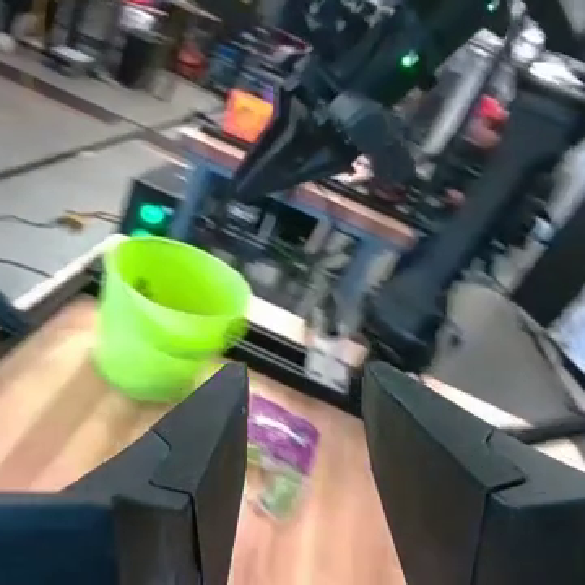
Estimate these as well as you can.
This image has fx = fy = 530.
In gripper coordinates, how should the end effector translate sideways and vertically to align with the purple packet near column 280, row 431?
right by 6 millimeters, down by 258 millimeters
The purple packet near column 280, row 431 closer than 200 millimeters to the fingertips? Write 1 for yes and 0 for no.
0
